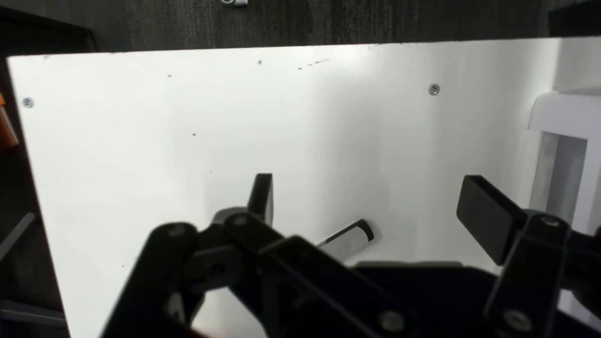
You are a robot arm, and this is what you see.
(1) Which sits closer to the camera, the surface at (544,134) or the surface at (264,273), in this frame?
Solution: the surface at (264,273)
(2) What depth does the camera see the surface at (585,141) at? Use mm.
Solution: 213mm
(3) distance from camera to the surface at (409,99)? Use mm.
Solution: 249mm
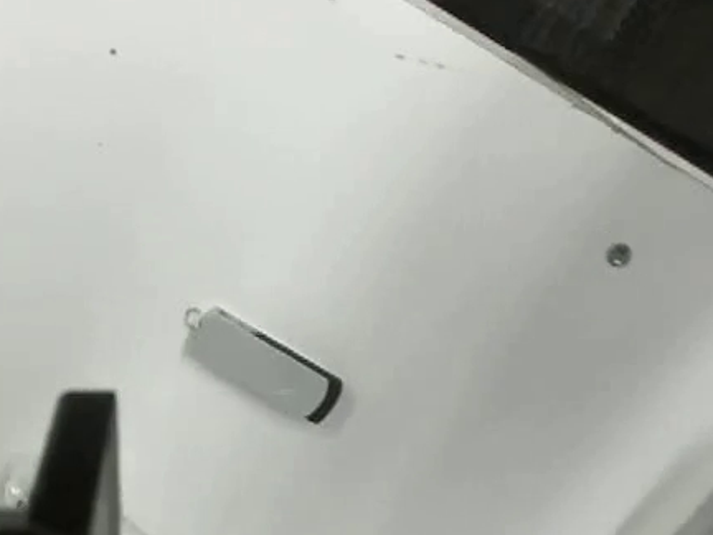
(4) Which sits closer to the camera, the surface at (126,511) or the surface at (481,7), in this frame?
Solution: the surface at (126,511)
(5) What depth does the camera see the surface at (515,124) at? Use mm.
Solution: 406mm
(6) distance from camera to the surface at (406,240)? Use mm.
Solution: 415mm
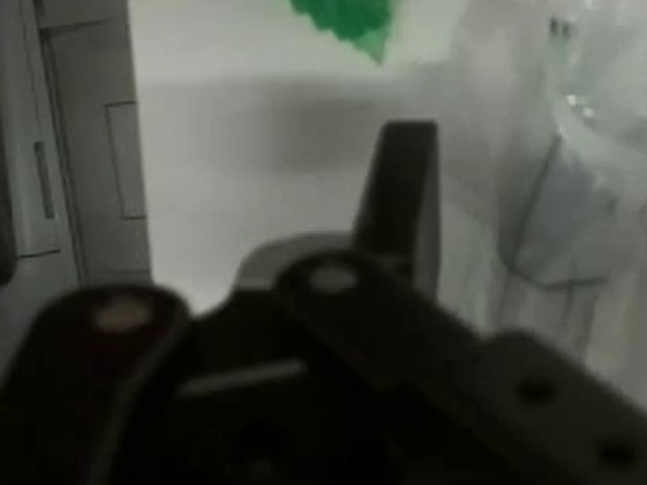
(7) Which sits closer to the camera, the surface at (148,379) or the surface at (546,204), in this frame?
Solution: the surface at (148,379)
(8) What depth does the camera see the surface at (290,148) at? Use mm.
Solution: 196mm
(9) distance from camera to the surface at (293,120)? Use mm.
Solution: 194mm
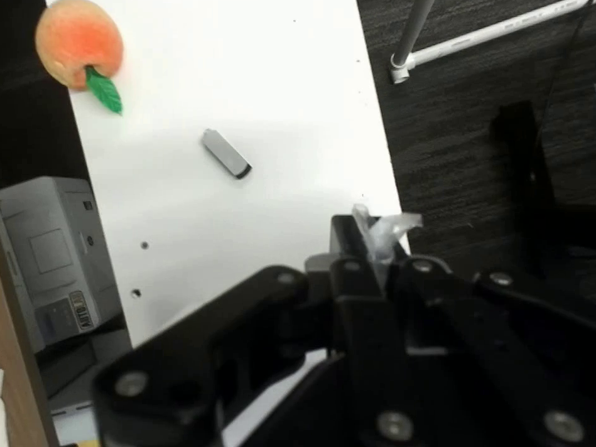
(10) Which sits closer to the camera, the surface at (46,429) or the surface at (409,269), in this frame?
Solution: the surface at (409,269)
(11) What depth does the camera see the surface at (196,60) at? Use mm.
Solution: 448mm
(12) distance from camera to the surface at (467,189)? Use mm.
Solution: 1234mm
